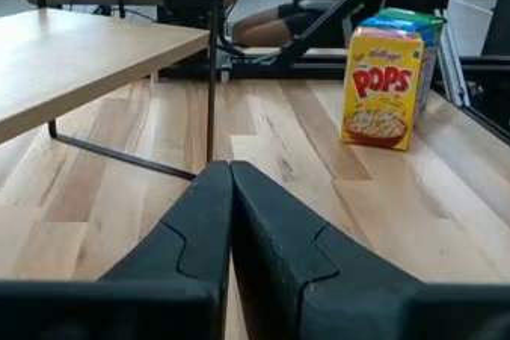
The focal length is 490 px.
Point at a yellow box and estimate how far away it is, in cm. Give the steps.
Location: (384, 95)
Endpoints: (375, 144), (388, 31)
Size in pixels = sqrt((388 - 375)^2 + (144 - 31)^2) = 114 px
Physical size: about 12.6 cm
Depth = focal length * physical size / size in pixels = 490 * 12.6 / 114 = 54.2 cm
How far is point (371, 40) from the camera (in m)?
0.520
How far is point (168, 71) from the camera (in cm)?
75.5
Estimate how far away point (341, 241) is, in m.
0.069
